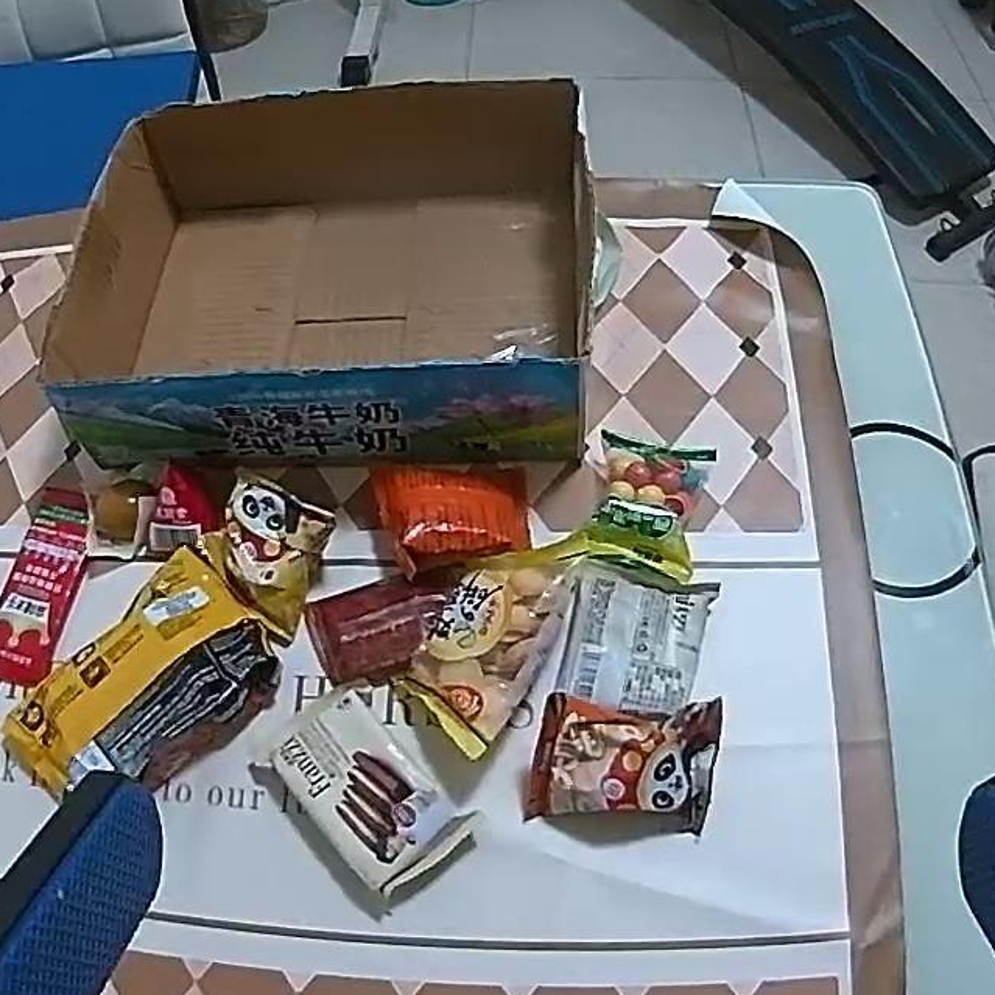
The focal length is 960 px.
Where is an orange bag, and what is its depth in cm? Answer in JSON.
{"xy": [441, 517], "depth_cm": 54.5}
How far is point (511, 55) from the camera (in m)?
1.964
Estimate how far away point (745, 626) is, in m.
0.557
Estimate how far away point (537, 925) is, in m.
0.476
